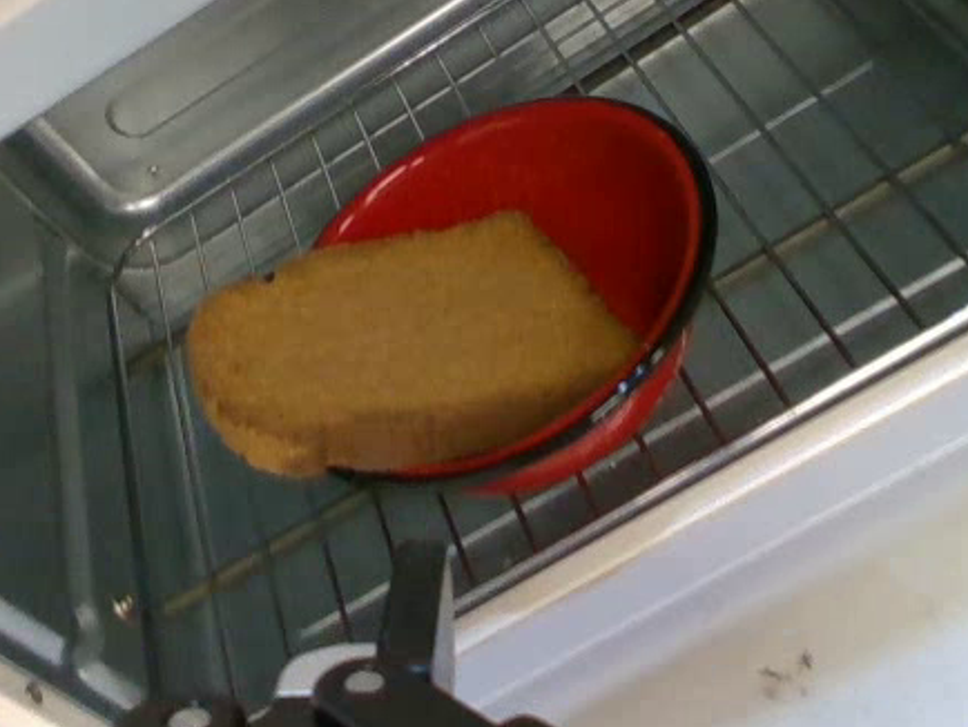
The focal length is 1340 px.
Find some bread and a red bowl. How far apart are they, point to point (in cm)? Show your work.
Bread: pixel (420, 349), depth ≈ 42.1 cm
Red bowl: pixel (610, 177), depth ≈ 45.7 cm
Difference in the image plane ≈ 8.5 cm
Depth difference = 45.7 - 42.1 = 3.6 cm
Total distance = sqrt(difference in the image plane^2 + depth difference^2) = sqrt(8.5^2 + 3.6^2) = 9.2 cm
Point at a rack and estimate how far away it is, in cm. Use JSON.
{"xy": [915, 154], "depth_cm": 48.3}
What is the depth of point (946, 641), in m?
0.411
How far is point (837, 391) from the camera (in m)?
0.418
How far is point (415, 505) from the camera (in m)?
0.483
